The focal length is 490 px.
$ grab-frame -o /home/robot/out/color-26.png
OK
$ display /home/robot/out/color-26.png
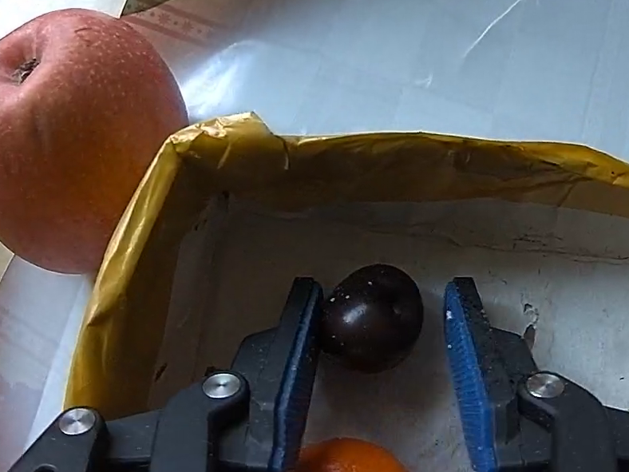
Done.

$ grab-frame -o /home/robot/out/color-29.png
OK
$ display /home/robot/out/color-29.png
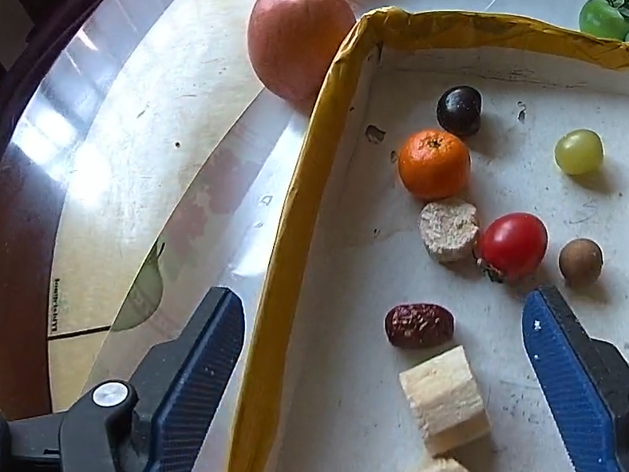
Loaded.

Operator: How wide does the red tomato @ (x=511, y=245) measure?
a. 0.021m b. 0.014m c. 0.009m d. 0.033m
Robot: d
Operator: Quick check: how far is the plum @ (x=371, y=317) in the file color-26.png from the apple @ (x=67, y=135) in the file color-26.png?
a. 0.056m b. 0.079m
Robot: b
